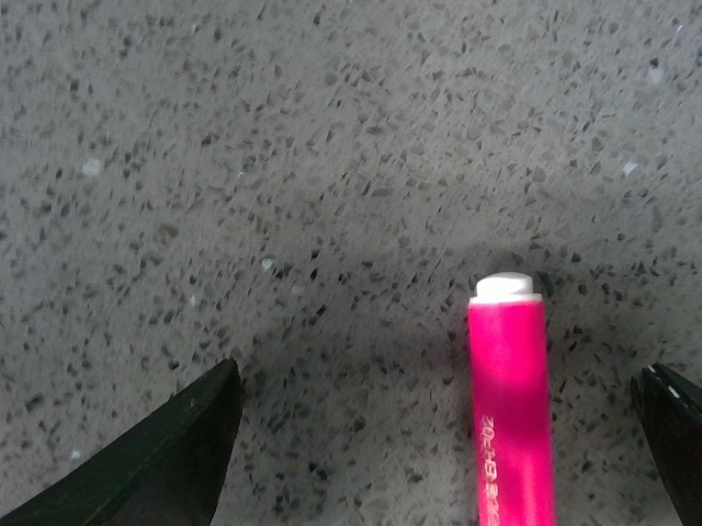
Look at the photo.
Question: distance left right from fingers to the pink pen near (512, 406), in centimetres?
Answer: For the pink pen near (512, 406): 1.4 cm right.

